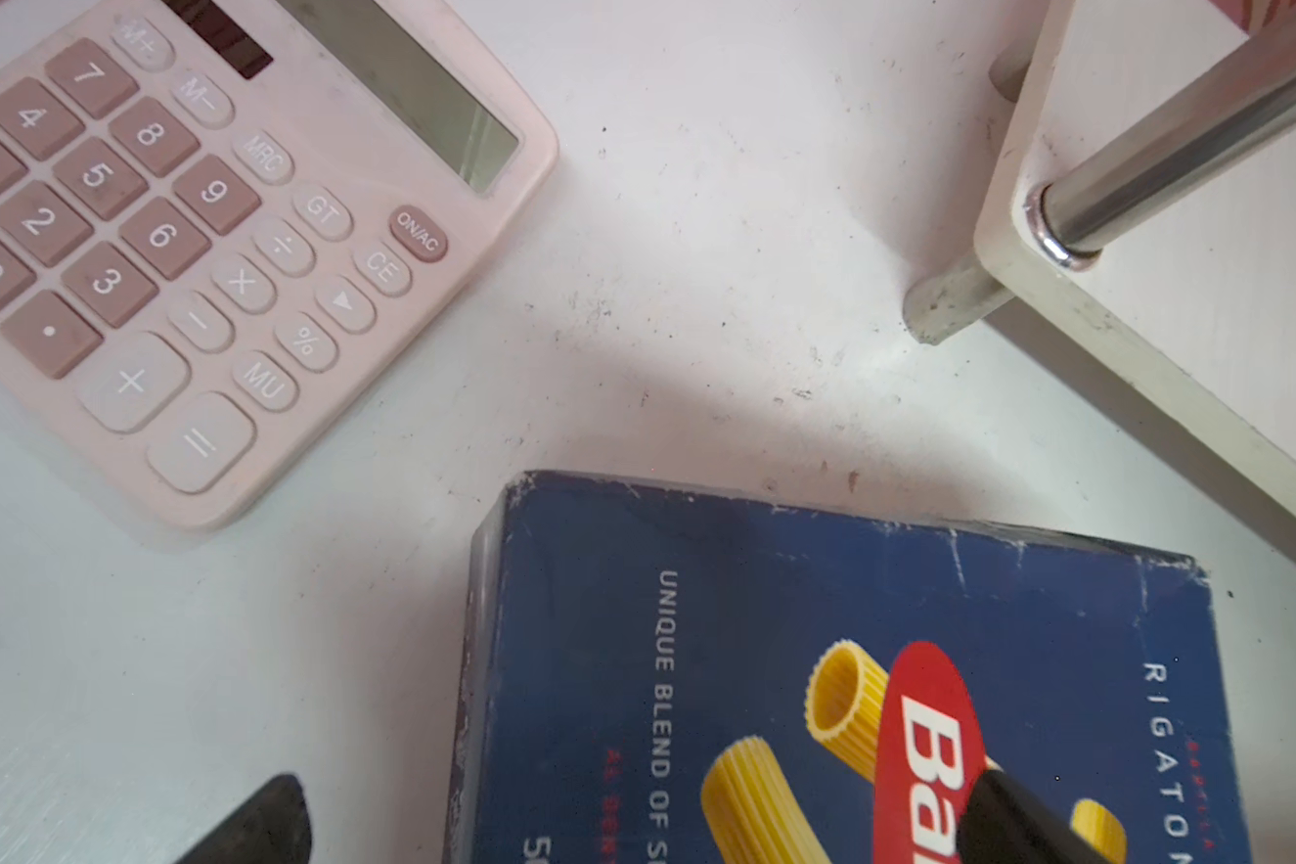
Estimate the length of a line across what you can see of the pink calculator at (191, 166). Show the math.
True size: about 12.0 cm
Edge pixels: (55, 32), (388, 361)
Size in pixels = sqrt((388 - 55)^2 + (361 - 32)^2) = 468 px
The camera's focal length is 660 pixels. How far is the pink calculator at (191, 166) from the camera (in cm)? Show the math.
Distance = focal length * true size / size in pixels = 660 * 12.0 / 468 = 16.9 cm
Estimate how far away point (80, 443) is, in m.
0.161
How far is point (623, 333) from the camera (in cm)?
22.9
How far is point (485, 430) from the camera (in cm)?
20.5
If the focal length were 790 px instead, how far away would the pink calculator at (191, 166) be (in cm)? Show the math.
Distance = focal length * true size / size in pixels = 790 * 12.0 / 468 = 20.3 cm
